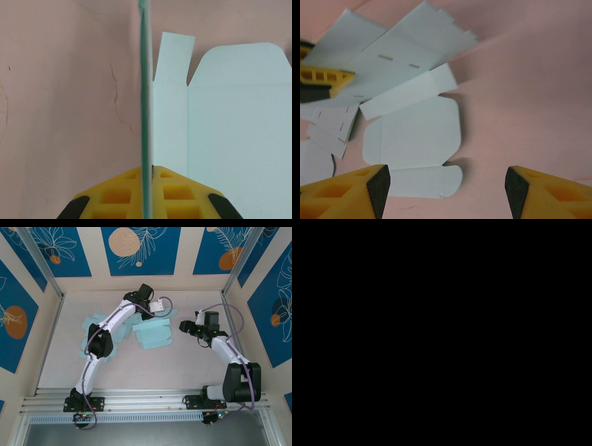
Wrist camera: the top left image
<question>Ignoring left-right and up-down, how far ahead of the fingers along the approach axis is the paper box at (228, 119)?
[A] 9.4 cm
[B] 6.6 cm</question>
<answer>A</answer>
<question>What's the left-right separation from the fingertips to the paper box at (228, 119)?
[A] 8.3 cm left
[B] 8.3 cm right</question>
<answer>B</answer>
